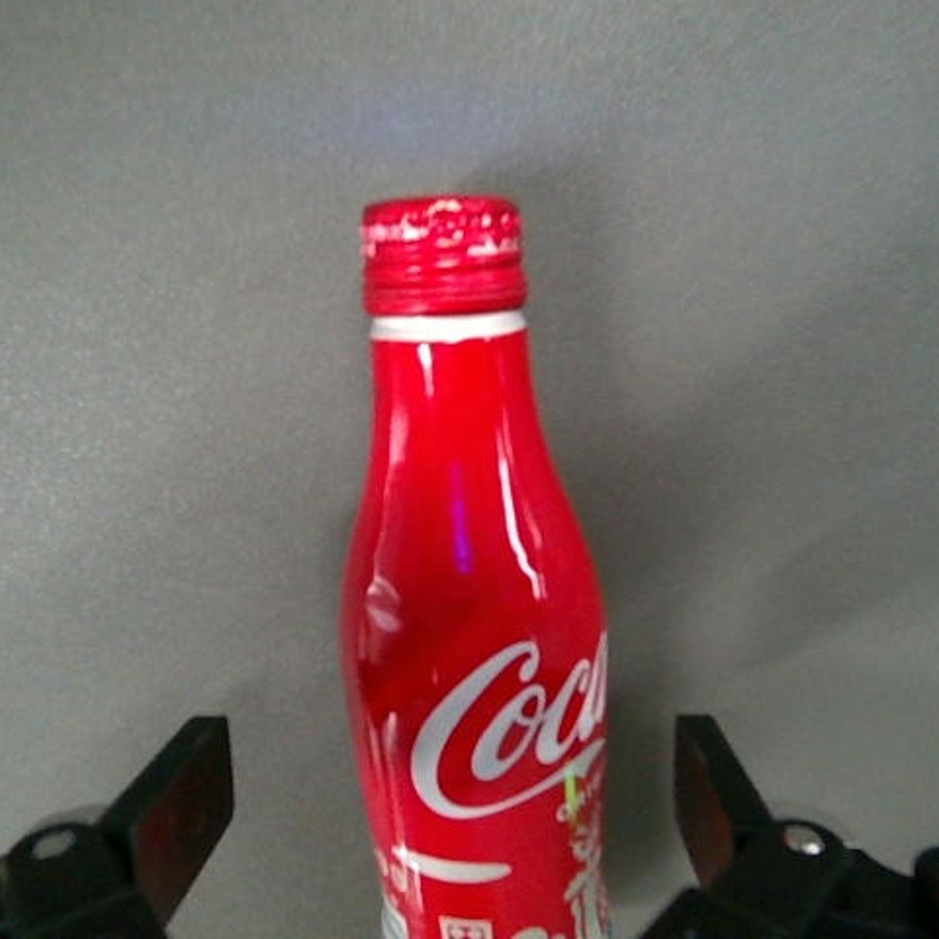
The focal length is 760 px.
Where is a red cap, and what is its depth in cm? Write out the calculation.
Position in the image: (441, 255)
Endpoints: (363, 261), (521, 251)
Size in pixels = √((521 - 363)² + (261 - 251)²) = 158 px
Actual size ≈ 2.5 cm
Distance = focal length × actual size / size in pixels = 760 × 2.5 / 158 = 12.0 cm
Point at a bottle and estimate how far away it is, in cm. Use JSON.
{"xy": [472, 626], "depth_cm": 11.9}
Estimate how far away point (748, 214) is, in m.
0.148
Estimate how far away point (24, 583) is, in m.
0.172
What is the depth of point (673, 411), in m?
0.159
